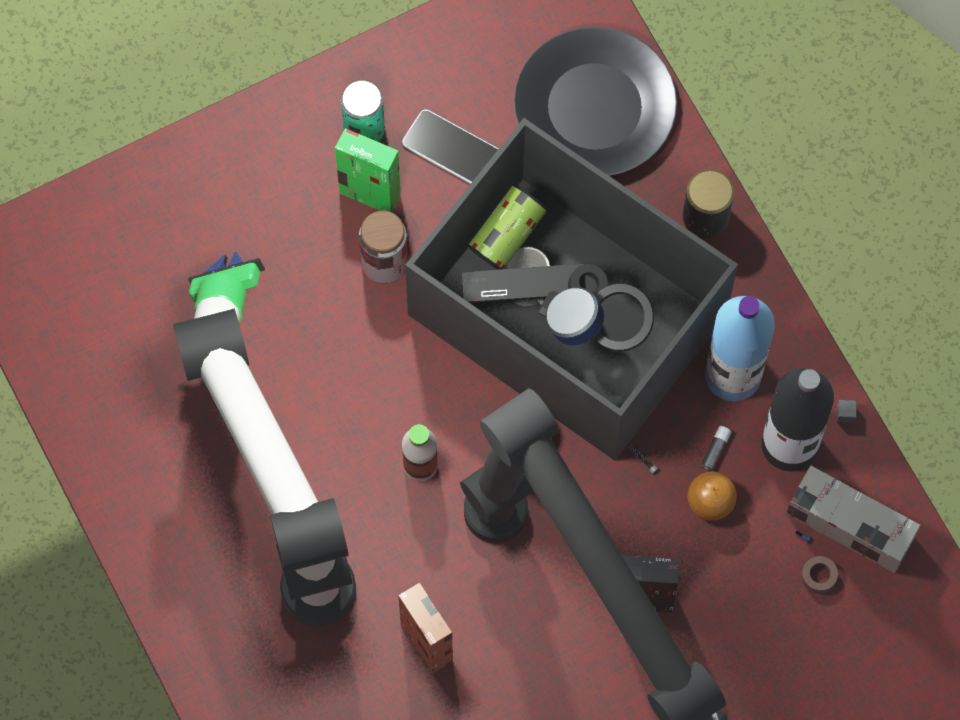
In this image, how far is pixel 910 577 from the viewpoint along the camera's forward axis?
4.956 metres

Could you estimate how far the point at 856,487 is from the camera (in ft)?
16.413

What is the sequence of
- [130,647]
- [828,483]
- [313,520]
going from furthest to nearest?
[130,647], [828,483], [313,520]

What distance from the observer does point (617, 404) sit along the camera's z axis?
16.545 ft

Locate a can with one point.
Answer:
(708, 203)

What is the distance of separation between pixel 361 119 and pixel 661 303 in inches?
21.68

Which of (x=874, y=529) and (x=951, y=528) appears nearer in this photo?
(x=874, y=529)

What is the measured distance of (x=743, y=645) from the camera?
16.141ft

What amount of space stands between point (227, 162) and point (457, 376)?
1.686ft

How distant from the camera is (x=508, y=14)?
5265mm

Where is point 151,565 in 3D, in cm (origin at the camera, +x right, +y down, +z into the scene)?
(-50.1, 31.3, 495.9)

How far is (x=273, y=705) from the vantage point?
488.7 cm

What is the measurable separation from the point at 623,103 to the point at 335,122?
46.2 centimetres

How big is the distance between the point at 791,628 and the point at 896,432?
113.2 centimetres

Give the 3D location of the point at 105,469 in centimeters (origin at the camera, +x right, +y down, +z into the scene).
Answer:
(-57.7, 16.9, 500.9)

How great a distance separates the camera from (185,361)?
15.624 ft

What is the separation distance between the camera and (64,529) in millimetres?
5921

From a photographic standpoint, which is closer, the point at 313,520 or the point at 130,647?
the point at 313,520
